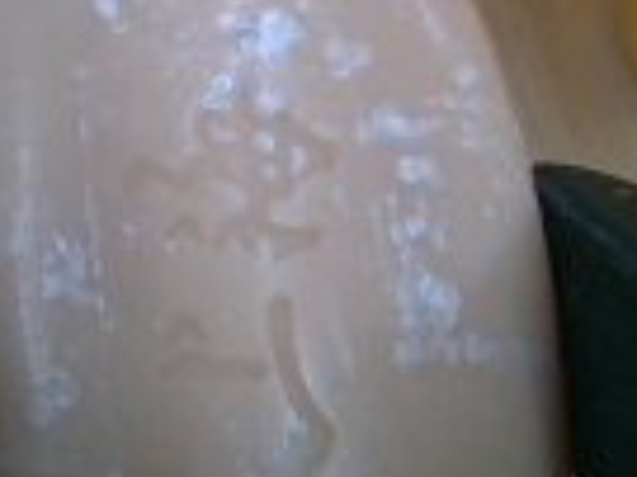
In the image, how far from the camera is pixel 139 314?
75mm

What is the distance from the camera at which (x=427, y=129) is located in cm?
8.5

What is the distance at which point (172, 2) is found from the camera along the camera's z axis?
0.08 m

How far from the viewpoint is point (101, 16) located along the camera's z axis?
8.0 centimetres

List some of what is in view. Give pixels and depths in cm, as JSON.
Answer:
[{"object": "pale pink oval soap bar", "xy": [238, 304], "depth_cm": 7.6}]

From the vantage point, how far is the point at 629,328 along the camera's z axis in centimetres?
8.4

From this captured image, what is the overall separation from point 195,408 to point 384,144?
2.6 centimetres

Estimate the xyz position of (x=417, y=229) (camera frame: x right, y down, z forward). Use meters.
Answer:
(0.007, -0.001, 0.083)

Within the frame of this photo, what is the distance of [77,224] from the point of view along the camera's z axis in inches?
3.02

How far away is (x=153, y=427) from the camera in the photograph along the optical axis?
0.07m

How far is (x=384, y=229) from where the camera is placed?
8.2cm

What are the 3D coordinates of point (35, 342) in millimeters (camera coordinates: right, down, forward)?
(-21, 8, 76)

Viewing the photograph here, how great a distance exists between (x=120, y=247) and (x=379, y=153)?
22 millimetres

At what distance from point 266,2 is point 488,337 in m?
0.03

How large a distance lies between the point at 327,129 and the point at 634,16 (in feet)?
0.33
